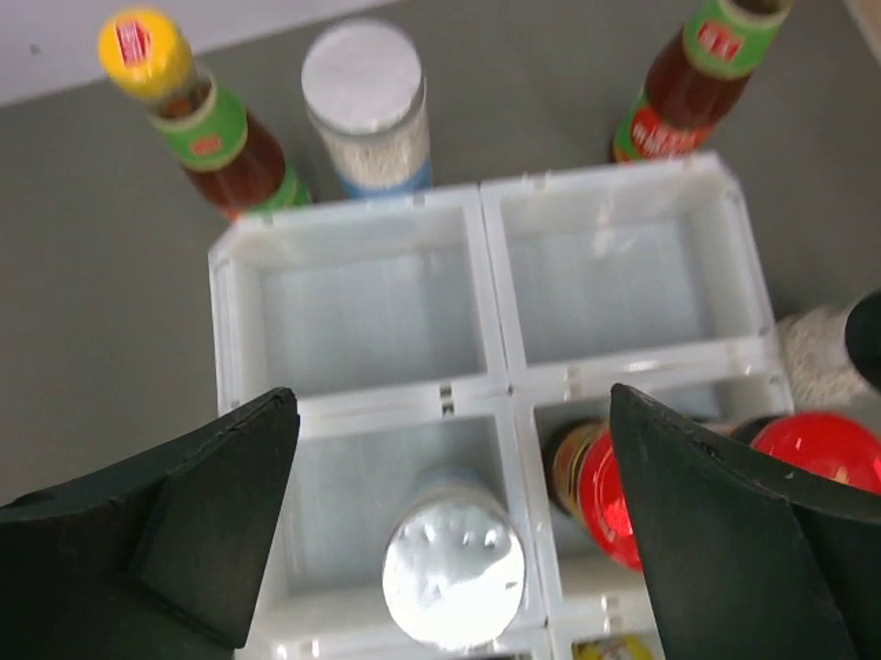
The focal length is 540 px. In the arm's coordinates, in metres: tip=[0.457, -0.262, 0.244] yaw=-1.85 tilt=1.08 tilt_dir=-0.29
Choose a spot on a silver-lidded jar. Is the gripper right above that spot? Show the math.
Silver-lidded jar: at (453, 579)
Spot straight below the gripper: (452, 421)
Gap right in the image ≈ 0.000 m
Gap up in the image ≈ -0.064 m
Image right, in the arm's axes = (cos(yaw), sin(yaw)) = (cos(-1.85), sin(-1.85)) = (-0.276, -0.961)
Image up, in the arm's axes = (-sin(yaw), cos(yaw)) = (0.961, -0.276)
Move = gap right × image right + gap up × image up = 0.000 × (-0.276, -0.961) + (-0.064) × (0.961, -0.276) = (-0.062, 0.018) m
Goal = tip + move = (0.457, -0.262) + (-0.062, 0.018) = (0.395, -0.244) m
Distance to move = √((-0.062)² + 0.018²) = 0.065 m
Lined up (within 0.02 m)? 0.065 ≥ 0.02, so no
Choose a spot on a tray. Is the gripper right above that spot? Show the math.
Tray: at (481, 294)
Spot straight below the gripper: (452, 421)
Gap right in the image ≈ 0.016 m
Gap up in the image ≈ 0.070 m
Image right, in the arm's axes = (cos(yaw), sin(yaw)) = (cos(-1.85), sin(-1.85)) = (-0.276, -0.961)
Image up, in the arm's axes = (-sin(yaw), cos(yaw)) = (0.961, -0.276)
Move = gap right × image right + gap up × image up = 0.016 × (-0.276, -0.961) + 0.070 × (0.961, -0.276) = (0.063, -0.035) m
Goal = tip + move = (0.457, -0.262) + (0.063, -0.035) = (0.520, -0.297) m
Distance to move = √(0.063² + (-0.035)²) = 0.072 m
Lined up (within 0.02 m)? 0.072 ≥ 0.02, so no
